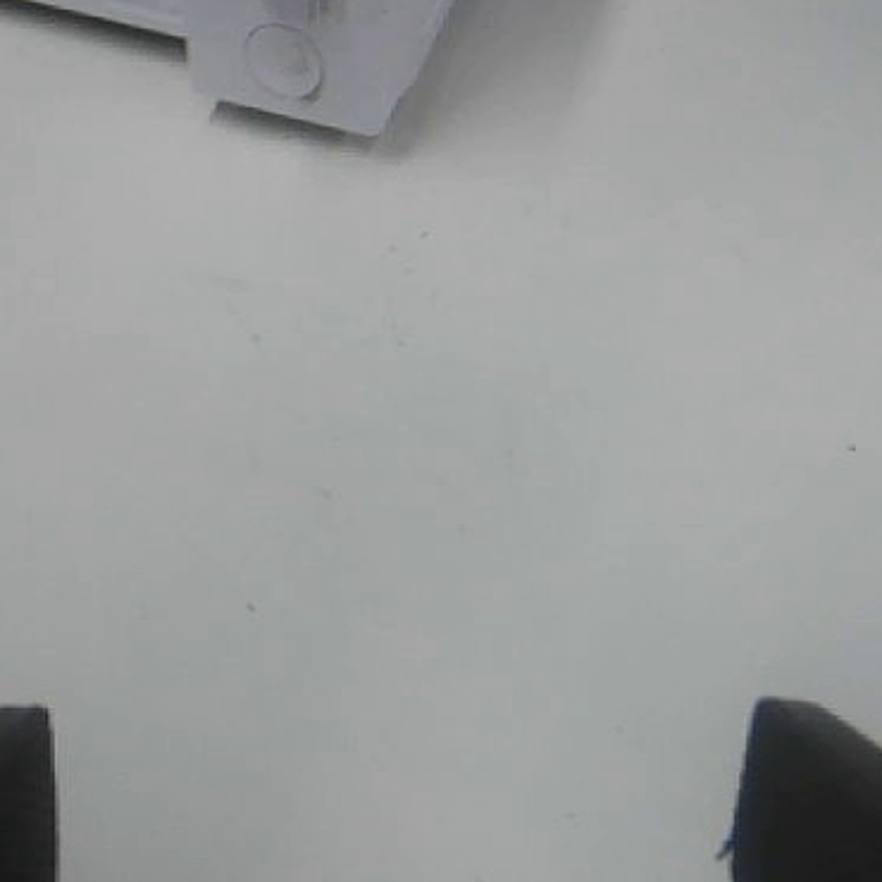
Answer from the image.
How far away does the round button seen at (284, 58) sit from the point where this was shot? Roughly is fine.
52 cm
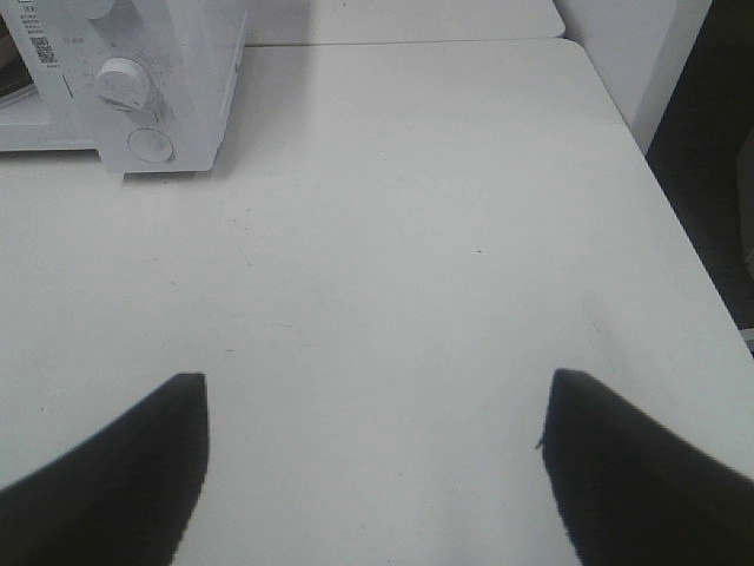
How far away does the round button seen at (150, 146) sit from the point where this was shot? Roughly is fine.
50 cm
